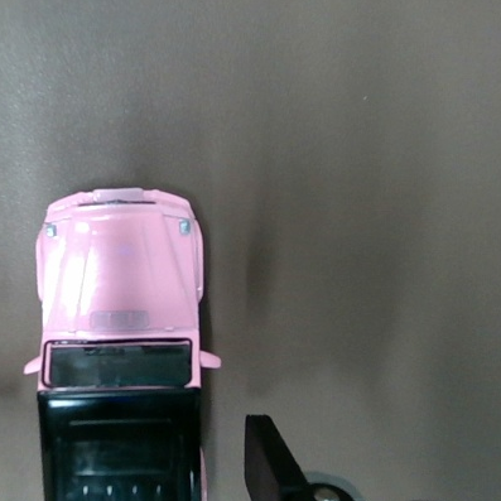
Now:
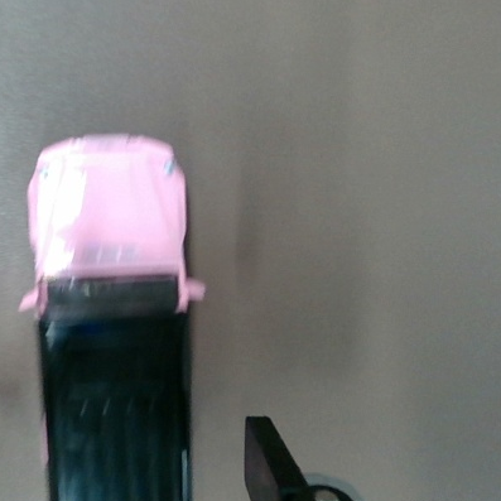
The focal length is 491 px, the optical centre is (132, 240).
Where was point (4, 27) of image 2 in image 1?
out of view
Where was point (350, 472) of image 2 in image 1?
out of view
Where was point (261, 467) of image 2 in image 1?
on the gripper
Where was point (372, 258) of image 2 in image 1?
out of view
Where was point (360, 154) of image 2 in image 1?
out of view
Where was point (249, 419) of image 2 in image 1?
on the gripper
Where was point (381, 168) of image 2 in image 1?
out of view
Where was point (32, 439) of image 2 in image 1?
out of view
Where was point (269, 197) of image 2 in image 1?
out of view
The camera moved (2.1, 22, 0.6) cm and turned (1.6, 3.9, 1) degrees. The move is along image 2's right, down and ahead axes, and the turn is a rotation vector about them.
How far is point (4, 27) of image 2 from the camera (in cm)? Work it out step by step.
Match in image 1: out of view, so can't triangulate
Depth: about 16.8 cm
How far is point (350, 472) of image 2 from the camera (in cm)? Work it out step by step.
Match in image 1: out of view, so can't triangulate
Depth: about 19.2 cm
